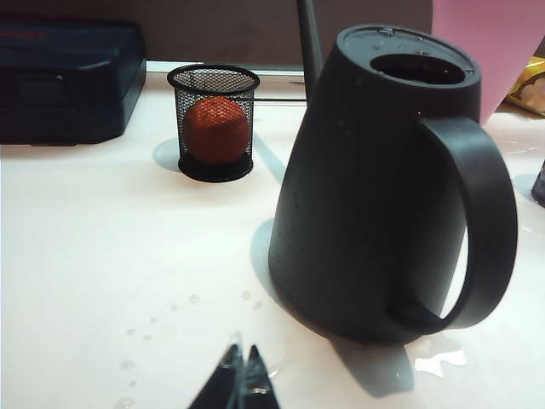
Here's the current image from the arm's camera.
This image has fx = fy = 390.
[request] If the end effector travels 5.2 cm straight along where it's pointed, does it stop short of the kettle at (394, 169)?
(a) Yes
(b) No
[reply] a
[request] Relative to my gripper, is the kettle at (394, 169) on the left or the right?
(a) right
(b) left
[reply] a
